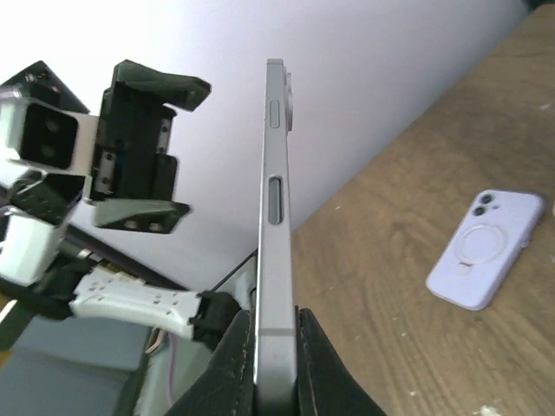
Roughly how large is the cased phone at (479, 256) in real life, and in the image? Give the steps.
Actual size ≈ 15.4 cm
Edges: (452, 302), (518, 192)
Apparent size = √((518 - 452)² + (302 - 192)²) = 128 px
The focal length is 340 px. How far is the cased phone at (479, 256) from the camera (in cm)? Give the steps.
Distance from the camera = focal length · actual size / apparent size = 340 · 15.4 / 128 = 40.9 cm
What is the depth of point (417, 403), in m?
0.36
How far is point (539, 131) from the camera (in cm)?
44.0
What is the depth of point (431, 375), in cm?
36.5
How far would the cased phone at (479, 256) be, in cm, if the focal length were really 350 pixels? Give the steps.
Distance from the camera = focal length · actual size / apparent size = 350 · 15.4 / 128 = 42.1 cm
